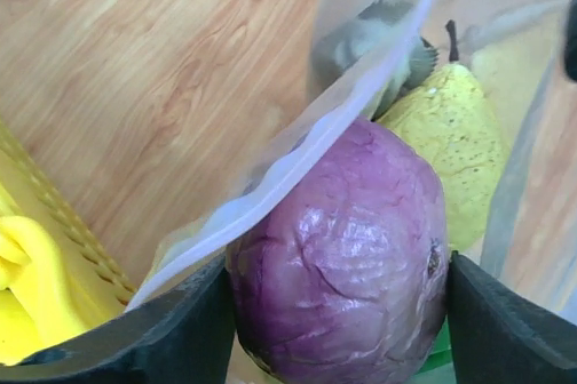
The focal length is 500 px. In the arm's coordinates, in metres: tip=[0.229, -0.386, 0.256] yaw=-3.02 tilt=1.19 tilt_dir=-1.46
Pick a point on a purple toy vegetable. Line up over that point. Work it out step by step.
Purple toy vegetable: at (342, 258)
Going straight down, the gripper lands at: (344, 263)
Error right in the picture ≈ -0.002 m
Error up in the picture ≈ -0.006 m
Picture right, in the arm's axes = (cos(yaw), sin(yaw)) = (cos(-3.02), sin(-3.02)) = (-0.993, -0.121)
Picture up, in the arm's axes = (-sin(yaw), cos(yaw)) = (0.121, -0.993)
Move = error right * picture right + error up * picture up = -0.002 * (-0.993, -0.121) + (-0.006) * (0.121, -0.993) = (0.001, 0.006) m
Target = tip + move = (0.229, -0.386) + (0.001, 0.006) = (0.230, -0.380) m
Distance to move = sqrt(0.001^2 + 0.006^2) = 0.006 m
Already lined up (within 0.02 m)? 0.006 < 0.02, so yes
